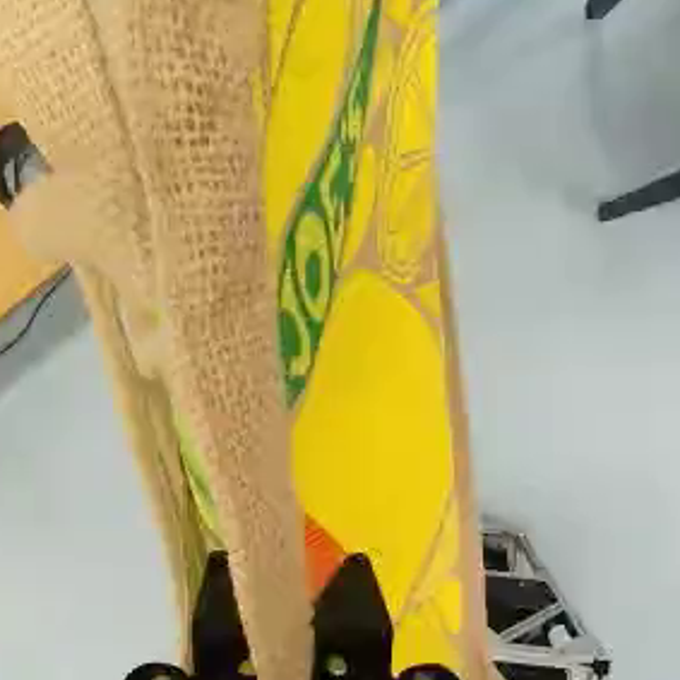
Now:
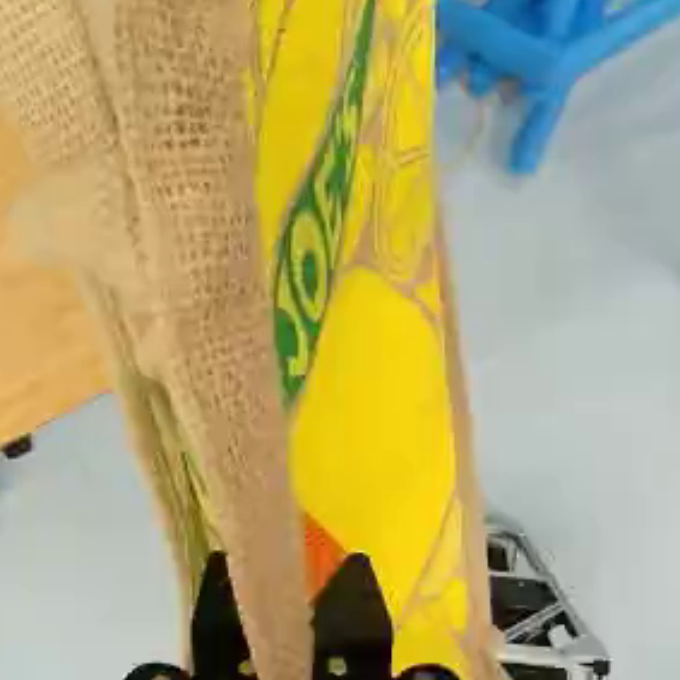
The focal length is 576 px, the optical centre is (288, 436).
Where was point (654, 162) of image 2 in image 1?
[531, 91]
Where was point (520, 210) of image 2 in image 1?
hidden
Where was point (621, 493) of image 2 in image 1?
[553, 428]
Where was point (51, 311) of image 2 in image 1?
out of view
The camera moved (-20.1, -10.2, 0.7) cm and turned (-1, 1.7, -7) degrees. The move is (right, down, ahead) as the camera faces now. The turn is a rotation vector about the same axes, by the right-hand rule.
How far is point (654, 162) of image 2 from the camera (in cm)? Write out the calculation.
In image 1: (531, 91)
Lens distortion: small
Without the rotation = (531, 91) rotated by (1, -1.7, 7) degrees = (554, 113)
Disparity in x = 554 - 654 = -100 px
Pixels from centre = 554 - 288 = 266 px
Depth = (focal length × move right - pixels from centre × move ahead) / disparity = (576 × (-20.1) - 266 × 0.7) / (-100) = (-11577.6 - 186.2) / (-100) = -11763.8 / (-100) = 117.6 cm
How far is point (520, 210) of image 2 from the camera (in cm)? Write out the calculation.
In image 1: hidden, so can't triangulate
Depth by eye ≈ 121.5 cm
